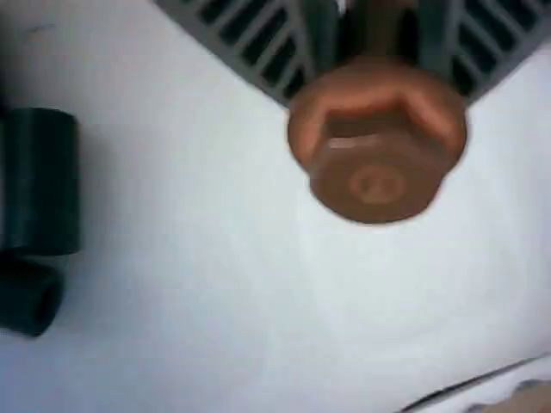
Q: Compute the depth of the surface at (96, 368) in camera coordinates. Give it in metres. Return JSON.
A: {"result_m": 0.248}
Q: Compute the depth of the surface at (465, 168) in camera coordinates. Give it in metres. Return JSON.
A: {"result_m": 0.220}
Q: Compute the depth of the surface at (30, 350) in camera coordinates. Give it in metres. Return JSON.
A: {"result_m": 0.245}
